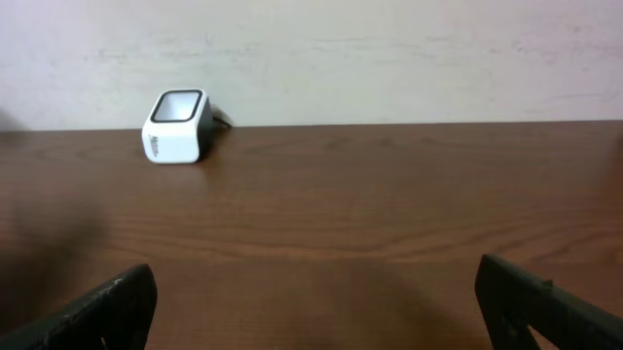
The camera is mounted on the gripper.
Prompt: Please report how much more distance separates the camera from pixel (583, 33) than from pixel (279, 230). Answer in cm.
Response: 14.6 cm.

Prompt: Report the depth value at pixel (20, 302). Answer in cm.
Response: 28.9 cm, roughly.

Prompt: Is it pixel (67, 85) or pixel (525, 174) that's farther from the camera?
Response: Pixel (67, 85) is the farther one.

